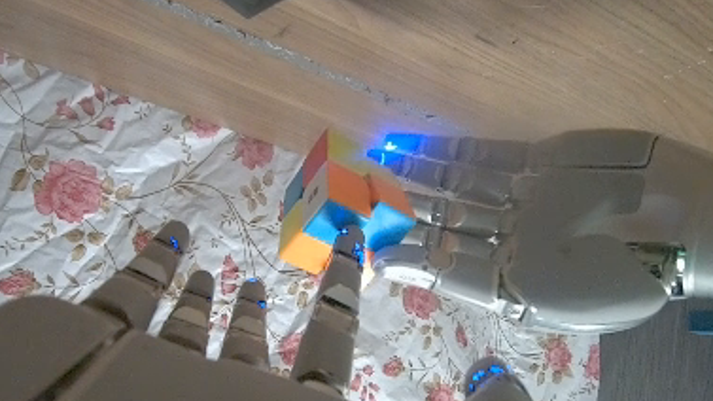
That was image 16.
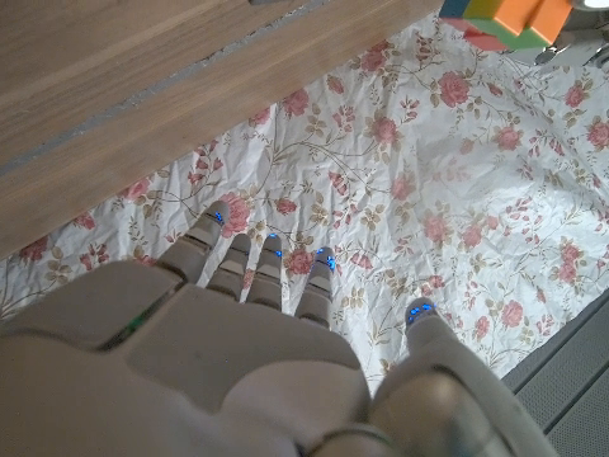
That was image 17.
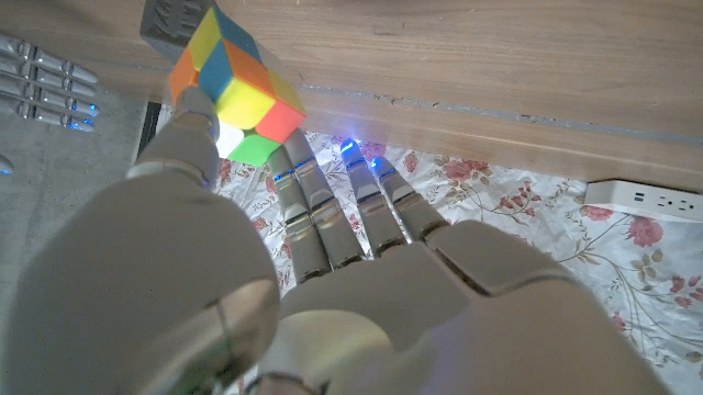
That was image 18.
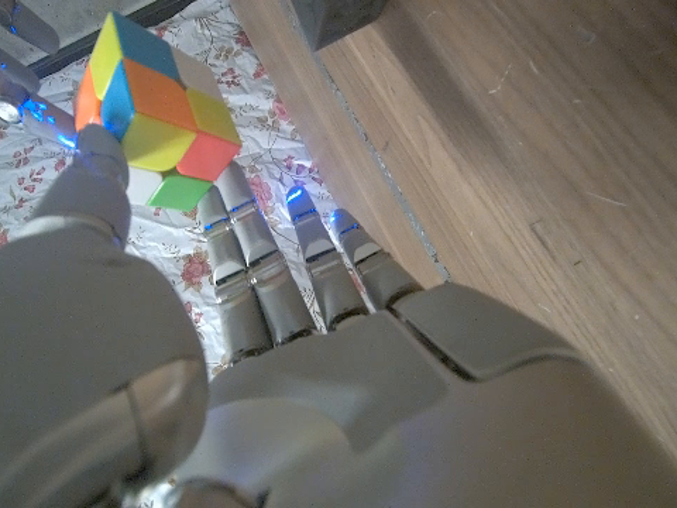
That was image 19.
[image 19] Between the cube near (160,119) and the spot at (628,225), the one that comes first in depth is the cube near (160,119).
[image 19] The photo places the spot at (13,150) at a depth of 0.61 m.
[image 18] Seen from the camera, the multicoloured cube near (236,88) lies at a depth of 0.11 m.
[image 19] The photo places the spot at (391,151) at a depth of 0.31 m.
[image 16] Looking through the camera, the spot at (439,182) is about 0.28 m away.
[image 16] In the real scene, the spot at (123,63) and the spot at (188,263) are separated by 0.25 m, point to point.
